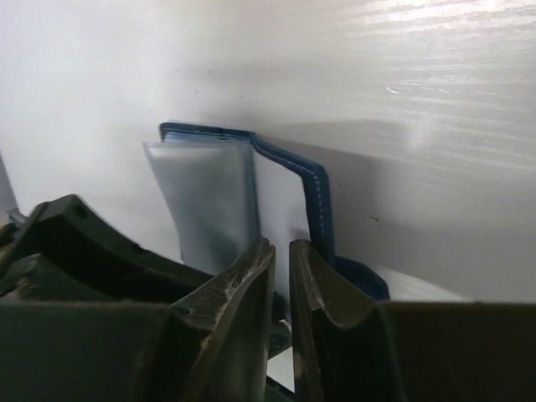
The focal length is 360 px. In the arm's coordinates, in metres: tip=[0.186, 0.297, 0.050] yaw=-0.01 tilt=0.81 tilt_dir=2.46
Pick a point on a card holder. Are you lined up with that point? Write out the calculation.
Card holder: at (283, 190)
Going straight down, the gripper lands at: (333, 211)
Gap right in the picture ≈ -0.007 m
Gap up in the picture ≈ 0.019 m
Picture right, in the arm's axes = (cos(yaw), sin(yaw)) = (cos(-0.01), sin(-0.01)) = (1.000, -0.010)
Picture up, in the arm's axes = (-sin(yaw), cos(yaw)) = (0.010, 1.000)
Move = gap right × picture right + gap up × picture up = -0.007 × (1.000, -0.010) + 0.019 × (0.010, 1.000) = (-0.007, 0.019) m
New position = tip + move = (0.186, 0.297) + (-0.007, 0.019) = (0.179, 0.316) m
Length of the move = √((-0.007)² + 0.019²) = 0.02025 m
Lined up (within 0.02 m)? 0.02025 ≥ 0.02, so no
